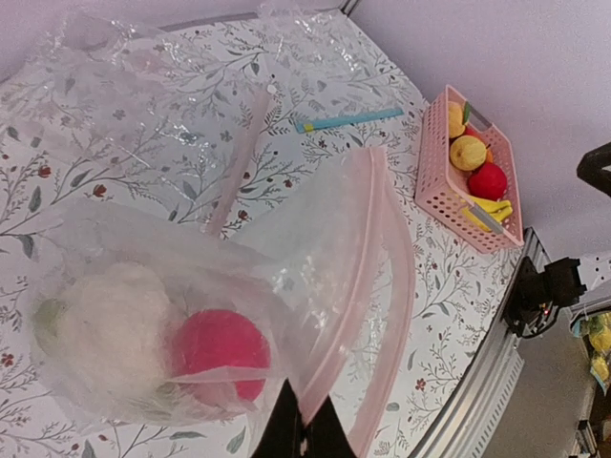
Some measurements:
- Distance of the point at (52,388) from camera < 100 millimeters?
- No
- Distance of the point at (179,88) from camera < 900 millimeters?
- Yes
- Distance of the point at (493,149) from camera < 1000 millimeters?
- Yes
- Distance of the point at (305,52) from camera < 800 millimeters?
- Yes
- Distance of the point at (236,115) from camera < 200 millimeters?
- No
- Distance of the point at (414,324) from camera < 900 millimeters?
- Yes
